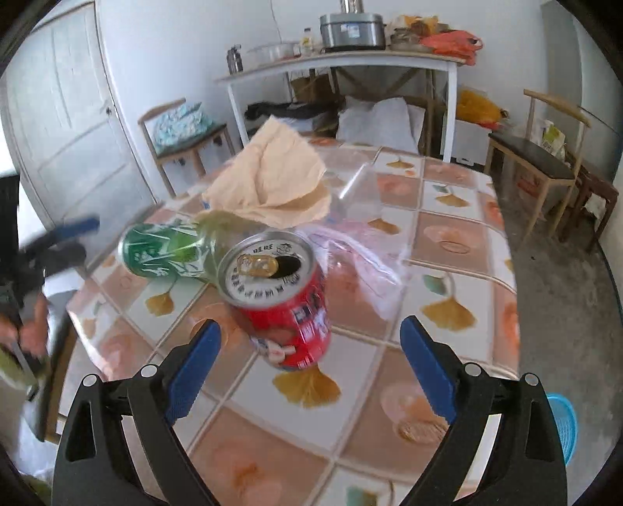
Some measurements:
The spot at pixel (421, 433) has a depth from the camera of 12cm.
The spot at pixel (249, 223) has a depth from the camera of 20cm.
The depth of the spot at pixel (218, 151) is 168cm.
Measured from the camera, the farther of the spot at pixel (127, 224) and the spot at pixel (179, 324) is the spot at pixel (127, 224).
For the spot at pixel (271, 166) versus the spot at pixel (226, 84), the deeper object is the spot at pixel (226, 84).
The direct distance between the spot at pixel (271, 166) and the spot at pixel (421, 433) works out to 29cm.
